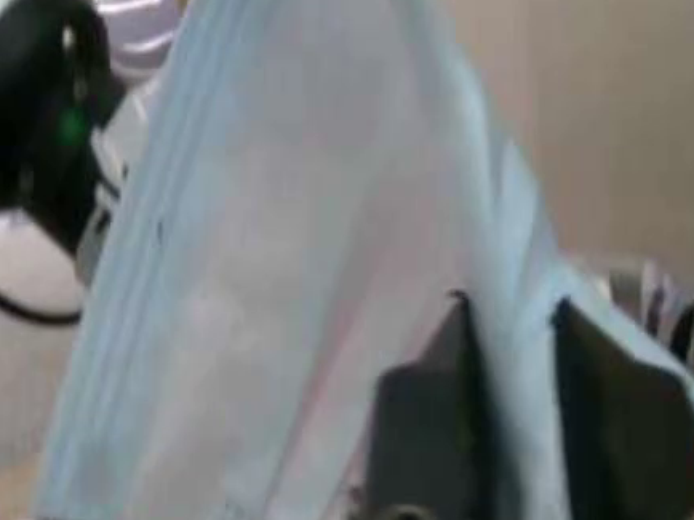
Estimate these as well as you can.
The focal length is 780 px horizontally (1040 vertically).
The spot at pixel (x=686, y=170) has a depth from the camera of 45.3 inches.
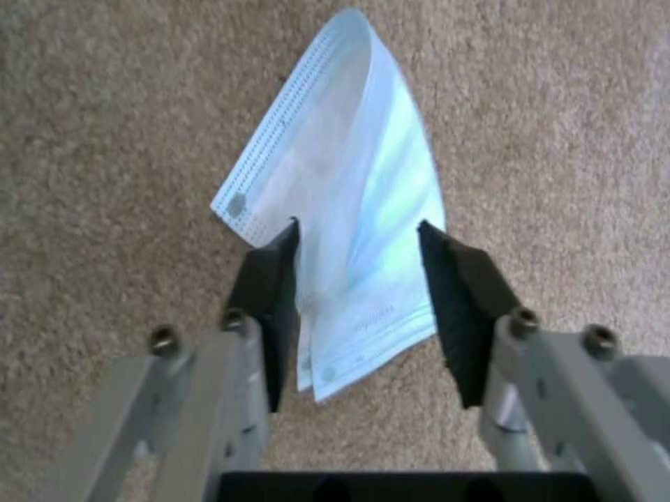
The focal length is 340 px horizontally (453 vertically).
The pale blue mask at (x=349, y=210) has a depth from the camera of 6.2 inches.
